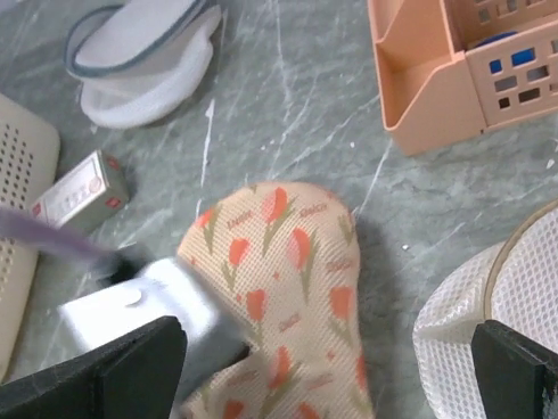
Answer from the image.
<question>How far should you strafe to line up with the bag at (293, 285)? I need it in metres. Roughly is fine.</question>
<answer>Approximately 0.03 metres to the left.</answer>
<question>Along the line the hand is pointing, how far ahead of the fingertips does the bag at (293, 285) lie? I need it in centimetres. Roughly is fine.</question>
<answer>About 14 centimetres.</answer>
